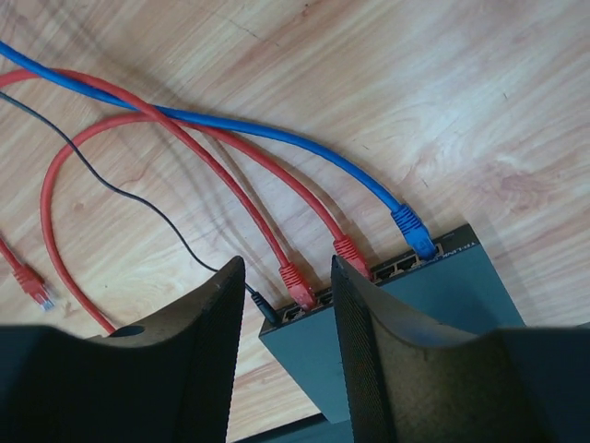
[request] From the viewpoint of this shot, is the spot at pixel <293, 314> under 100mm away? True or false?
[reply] false
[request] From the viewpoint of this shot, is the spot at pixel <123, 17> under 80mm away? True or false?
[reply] false
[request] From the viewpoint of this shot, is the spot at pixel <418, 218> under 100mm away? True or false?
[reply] false
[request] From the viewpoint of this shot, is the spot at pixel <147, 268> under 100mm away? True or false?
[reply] false
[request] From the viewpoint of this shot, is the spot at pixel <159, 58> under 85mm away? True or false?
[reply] false
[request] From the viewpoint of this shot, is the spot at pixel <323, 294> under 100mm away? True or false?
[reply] false
